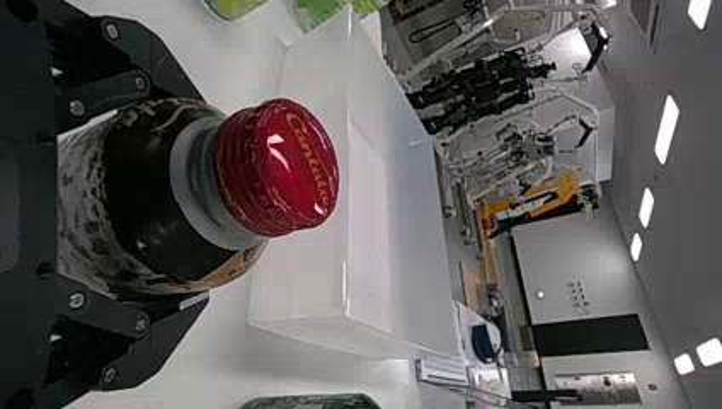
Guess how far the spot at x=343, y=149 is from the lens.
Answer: 289 millimetres
